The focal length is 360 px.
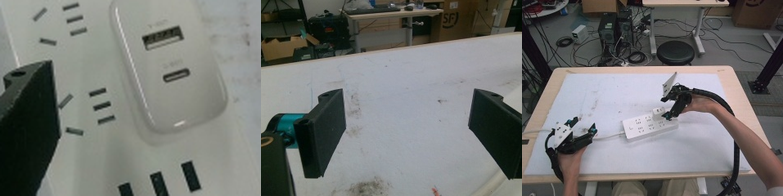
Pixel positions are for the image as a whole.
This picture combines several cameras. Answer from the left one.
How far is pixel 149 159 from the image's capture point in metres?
0.15

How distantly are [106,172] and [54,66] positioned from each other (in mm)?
52

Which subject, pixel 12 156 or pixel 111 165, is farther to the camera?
pixel 111 165

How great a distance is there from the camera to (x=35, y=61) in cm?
15.9

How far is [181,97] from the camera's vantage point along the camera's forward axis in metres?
0.11

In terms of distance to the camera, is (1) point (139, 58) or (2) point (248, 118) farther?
(2) point (248, 118)

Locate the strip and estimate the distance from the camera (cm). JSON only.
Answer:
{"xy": [132, 177], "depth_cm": 14.8}

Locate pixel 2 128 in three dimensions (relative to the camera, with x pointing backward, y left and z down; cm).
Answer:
(-7.9, 2.8, 0.7)

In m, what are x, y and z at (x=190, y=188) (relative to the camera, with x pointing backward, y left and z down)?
(-0.147, -0.025, 0.038)

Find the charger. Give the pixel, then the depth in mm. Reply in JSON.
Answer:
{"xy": [170, 67], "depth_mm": 108}

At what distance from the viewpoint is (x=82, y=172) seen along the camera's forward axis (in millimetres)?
149

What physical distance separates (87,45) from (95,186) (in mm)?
62

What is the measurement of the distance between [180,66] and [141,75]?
0.01 metres

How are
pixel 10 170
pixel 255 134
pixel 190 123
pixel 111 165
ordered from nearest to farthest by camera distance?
pixel 10 170 < pixel 190 123 < pixel 111 165 < pixel 255 134

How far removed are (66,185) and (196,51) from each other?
0.259 feet

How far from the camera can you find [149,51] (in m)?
0.11

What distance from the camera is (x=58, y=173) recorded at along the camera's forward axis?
14.9cm

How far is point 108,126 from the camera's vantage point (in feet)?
0.50

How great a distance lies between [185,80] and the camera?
0.352 ft
